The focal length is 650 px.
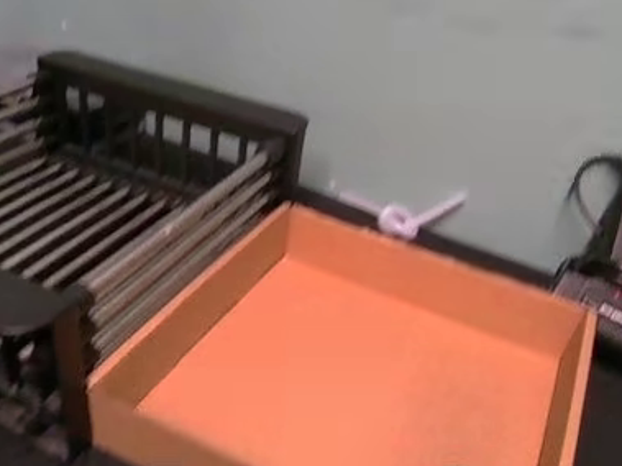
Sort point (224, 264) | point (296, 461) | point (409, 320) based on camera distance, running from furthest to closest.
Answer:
point (409, 320) → point (224, 264) → point (296, 461)

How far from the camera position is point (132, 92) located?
46.0cm

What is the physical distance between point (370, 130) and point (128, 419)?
30.6cm

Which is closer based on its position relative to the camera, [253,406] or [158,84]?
[253,406]

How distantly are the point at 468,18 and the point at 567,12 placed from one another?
2.35 inches

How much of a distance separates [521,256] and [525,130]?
9.6 cm

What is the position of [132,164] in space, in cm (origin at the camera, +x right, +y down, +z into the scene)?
(-13.5, -5.1, 49.0)

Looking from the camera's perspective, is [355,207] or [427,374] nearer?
[427,374]

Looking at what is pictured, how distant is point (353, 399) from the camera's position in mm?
337

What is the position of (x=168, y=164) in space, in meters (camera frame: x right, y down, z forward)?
(-0.106, -0.050, 0.484)

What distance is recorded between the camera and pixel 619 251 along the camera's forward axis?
0.39 m

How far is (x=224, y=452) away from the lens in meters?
0.25

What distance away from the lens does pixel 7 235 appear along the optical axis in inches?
16.66

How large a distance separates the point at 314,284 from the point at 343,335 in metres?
0.05

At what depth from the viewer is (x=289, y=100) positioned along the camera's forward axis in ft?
1.72

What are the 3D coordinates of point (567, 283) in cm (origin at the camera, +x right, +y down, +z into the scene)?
(15.3, 3.0, 38.9)

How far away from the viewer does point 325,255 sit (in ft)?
1.42

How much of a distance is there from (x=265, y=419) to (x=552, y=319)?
18.2 cm

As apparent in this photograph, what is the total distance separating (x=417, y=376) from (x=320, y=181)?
226mm

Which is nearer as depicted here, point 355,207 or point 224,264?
point 224,264

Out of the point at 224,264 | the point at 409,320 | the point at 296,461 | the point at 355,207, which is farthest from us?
the point at 355,207

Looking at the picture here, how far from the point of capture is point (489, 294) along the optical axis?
1.290 ft

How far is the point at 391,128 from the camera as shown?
493 mm
